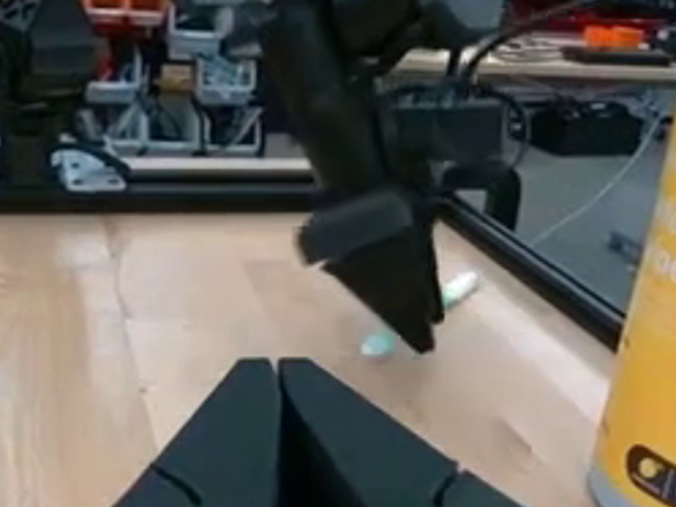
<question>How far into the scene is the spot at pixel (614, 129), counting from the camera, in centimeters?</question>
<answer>503.9 cm</answer>
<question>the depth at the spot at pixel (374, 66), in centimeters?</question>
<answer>49.0 cm</answer>
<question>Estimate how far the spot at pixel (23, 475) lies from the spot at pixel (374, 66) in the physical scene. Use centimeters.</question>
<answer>28.1 cm</answer>
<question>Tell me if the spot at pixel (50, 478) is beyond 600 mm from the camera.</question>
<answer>No</answer>
